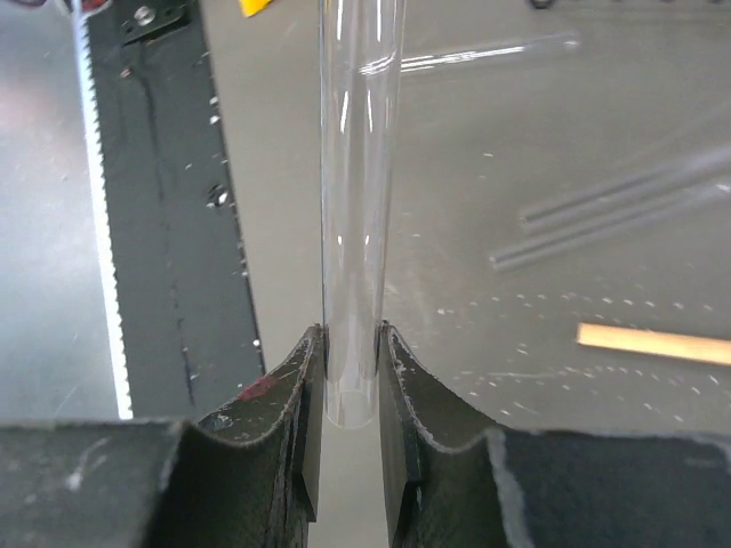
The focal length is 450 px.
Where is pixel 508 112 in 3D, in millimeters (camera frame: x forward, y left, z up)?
(304, -98, 113)

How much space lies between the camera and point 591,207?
0.28 metres

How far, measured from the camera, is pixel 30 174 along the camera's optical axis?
0.40 metres

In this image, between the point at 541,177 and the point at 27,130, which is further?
the point at 27,130

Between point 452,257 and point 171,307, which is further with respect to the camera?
point 171,307

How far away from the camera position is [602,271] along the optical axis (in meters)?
0.28

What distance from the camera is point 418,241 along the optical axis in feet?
1.01

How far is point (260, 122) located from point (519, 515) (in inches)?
14.30

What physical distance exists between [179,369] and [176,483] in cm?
33.8

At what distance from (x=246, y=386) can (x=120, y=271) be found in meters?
0.14

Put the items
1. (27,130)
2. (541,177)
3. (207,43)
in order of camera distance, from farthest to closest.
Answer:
(27,130) > (207,43) > (541,177)

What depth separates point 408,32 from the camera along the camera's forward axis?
0.33m

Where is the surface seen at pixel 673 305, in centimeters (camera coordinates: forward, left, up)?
(26.5, -18.4, -1.7)

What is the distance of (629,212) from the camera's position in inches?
10.92

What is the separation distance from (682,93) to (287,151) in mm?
268

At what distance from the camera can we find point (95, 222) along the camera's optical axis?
37.5 centimetres

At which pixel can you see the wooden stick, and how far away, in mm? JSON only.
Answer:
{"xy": [651, 343], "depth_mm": 254}

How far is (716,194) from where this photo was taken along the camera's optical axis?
266mm
